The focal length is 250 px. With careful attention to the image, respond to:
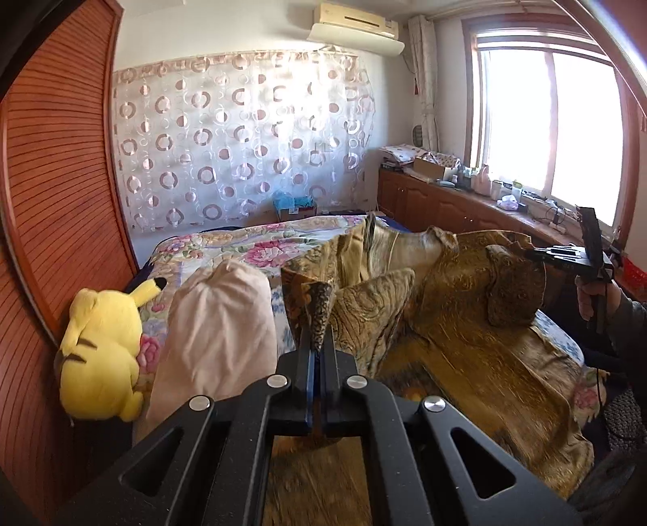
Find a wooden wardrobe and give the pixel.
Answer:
[53,202]

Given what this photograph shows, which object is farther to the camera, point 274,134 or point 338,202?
point 338,202

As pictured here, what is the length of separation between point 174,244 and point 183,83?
128.0cm

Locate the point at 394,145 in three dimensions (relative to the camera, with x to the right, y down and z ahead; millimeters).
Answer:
(742, -1221, 2100)

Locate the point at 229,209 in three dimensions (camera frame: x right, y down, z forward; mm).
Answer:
(-707, -509, 1872)

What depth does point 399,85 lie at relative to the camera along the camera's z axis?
1788mm

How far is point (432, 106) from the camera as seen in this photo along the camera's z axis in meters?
1.666

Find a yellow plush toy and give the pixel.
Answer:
(101, 344)

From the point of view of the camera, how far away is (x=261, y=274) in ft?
1.315

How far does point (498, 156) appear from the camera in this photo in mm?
1416

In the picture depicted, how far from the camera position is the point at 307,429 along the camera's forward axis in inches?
2.55

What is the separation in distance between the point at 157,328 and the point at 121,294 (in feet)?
0.474

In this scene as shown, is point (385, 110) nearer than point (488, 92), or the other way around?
point (488, 92)

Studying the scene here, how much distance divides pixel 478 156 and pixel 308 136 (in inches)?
55.68

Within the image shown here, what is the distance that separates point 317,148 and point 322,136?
11.1 cm

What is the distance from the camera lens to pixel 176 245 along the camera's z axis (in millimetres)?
1107

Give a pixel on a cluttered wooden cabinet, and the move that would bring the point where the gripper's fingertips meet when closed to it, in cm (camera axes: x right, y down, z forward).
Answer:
(465, 202), offset (98.3, -50.0, 127.4)

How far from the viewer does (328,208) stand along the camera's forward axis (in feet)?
7.134

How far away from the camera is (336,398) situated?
0.074 meters

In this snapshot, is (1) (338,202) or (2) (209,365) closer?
(2) (209,365)

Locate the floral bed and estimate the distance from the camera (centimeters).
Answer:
[243, 251], 109.2 centimeters
